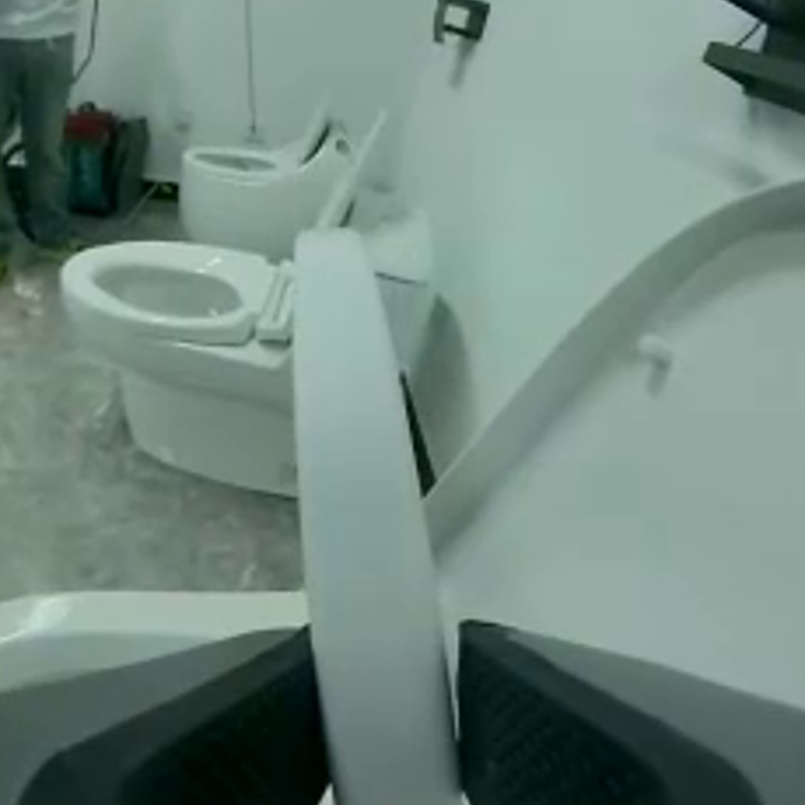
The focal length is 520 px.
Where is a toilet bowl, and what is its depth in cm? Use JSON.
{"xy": [243, 197], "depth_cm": 170.1}
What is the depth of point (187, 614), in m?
0.467
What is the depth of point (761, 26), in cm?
44.5
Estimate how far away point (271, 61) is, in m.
2.164
